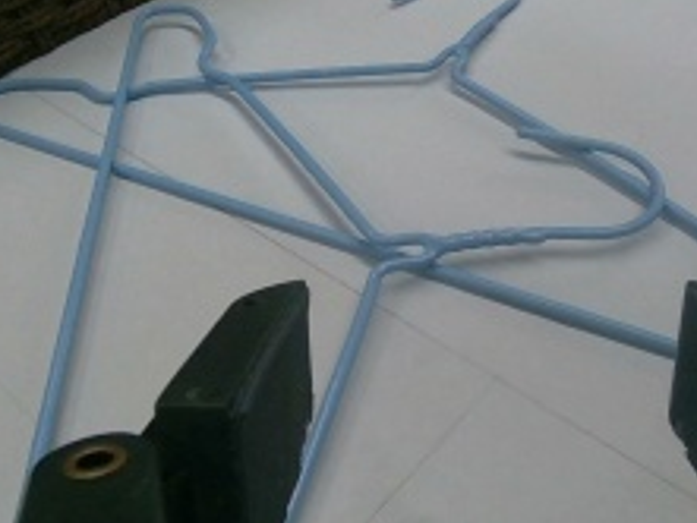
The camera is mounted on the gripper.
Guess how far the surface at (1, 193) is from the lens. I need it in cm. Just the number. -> 28.7
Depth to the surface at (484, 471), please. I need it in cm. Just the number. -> 17.2
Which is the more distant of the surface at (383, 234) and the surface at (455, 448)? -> surface at (383, 234)
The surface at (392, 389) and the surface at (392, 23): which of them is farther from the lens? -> surface at (392, 23)
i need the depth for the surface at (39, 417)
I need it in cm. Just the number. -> 20.7
